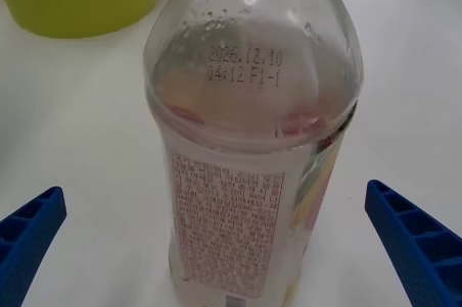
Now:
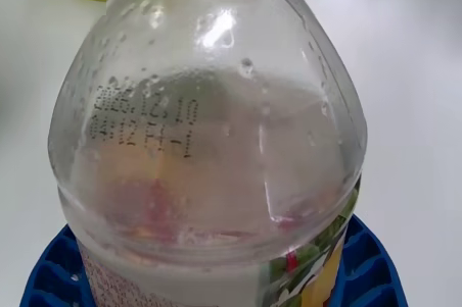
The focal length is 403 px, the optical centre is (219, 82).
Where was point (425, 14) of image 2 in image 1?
out of view
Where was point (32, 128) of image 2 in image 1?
[14, 171]
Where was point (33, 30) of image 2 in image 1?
[12, 78]
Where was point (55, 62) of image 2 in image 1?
[36, 103]
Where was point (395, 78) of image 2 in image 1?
[406, 44]
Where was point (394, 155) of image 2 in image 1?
[425, 120]
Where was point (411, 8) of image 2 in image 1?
out of view
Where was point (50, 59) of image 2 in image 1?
[31, 101]
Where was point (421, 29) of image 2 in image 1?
out of view
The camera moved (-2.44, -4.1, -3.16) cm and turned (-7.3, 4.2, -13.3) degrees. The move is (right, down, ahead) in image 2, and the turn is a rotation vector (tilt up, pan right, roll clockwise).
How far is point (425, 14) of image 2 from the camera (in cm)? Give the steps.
In image 1: out of view, so can't triangulate
Depth by eye ≈ 50.6 cm
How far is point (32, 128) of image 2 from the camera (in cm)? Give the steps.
In image 1: (14, 171)
Lens distortion: small
With the camera's turn undone = (14, 171) rotated by (7.3, -4.2, 13.3) degrees = (-31, 67)
Shift in x = -31 − 32 = -63 px
Pixels from centre = -31 − 219 = -250 px
Depth = (focal length × move right − pixels from centre × move ahead) ÷ shift = (403 × (-2.44) − (-250) × (-3.16)) ÷ (-63) = (-983.32 − 790) ÷ (-63) = -1773.32 ÷ (-63) = 28.1 cm
